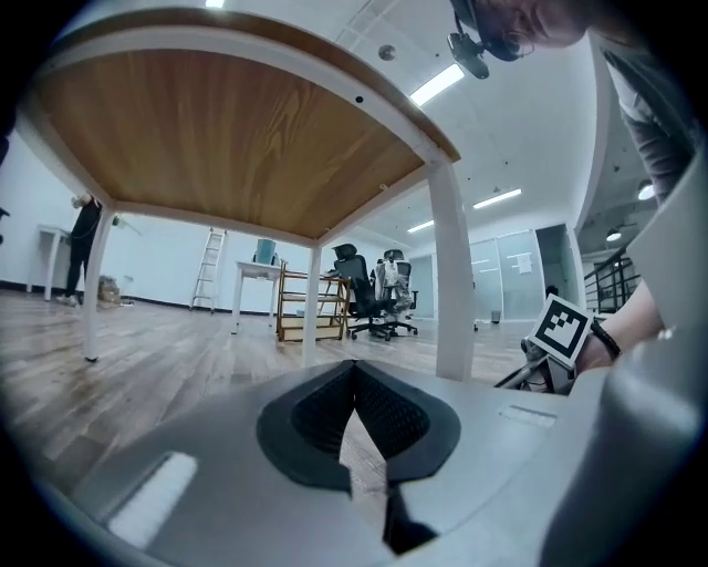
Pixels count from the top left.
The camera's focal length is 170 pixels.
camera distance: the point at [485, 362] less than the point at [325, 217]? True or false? false
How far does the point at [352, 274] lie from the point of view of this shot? I'd estimate 1.82 metres.
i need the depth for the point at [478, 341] Its depth is about 1.50 metres.
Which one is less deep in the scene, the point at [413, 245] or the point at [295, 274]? The point at [295, 274] sits closer.
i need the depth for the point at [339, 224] I'd estimate 0.69 metres.
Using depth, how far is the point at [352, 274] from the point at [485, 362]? Straight line: 1.43 metres.
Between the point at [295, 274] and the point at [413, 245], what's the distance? Approximately 5.42 metres.
